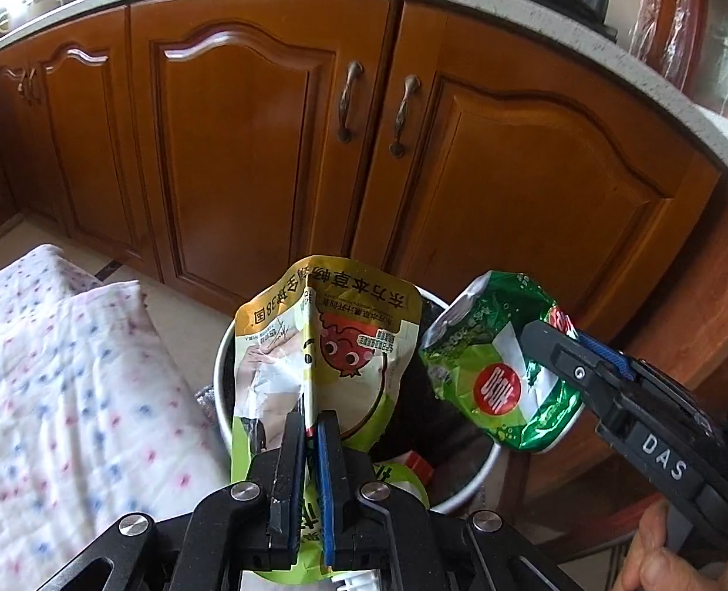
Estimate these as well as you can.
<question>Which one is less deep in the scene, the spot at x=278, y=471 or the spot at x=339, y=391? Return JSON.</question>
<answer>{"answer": "spot at x=278, y=471"}</answer>
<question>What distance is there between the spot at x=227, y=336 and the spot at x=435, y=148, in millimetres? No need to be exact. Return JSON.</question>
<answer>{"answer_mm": 344}</answer>
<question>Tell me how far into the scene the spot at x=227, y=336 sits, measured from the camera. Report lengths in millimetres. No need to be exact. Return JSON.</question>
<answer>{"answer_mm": 218}</answer>
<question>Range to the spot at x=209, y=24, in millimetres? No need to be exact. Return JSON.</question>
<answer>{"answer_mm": 375}</answer>
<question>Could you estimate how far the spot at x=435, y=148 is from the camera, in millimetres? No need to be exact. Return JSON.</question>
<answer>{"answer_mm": 423}</answer>
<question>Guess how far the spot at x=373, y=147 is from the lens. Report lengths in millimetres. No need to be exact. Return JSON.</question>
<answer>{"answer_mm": 447}</answer>
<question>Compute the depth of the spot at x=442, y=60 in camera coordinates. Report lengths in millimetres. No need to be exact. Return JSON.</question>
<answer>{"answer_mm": 345}</answer>
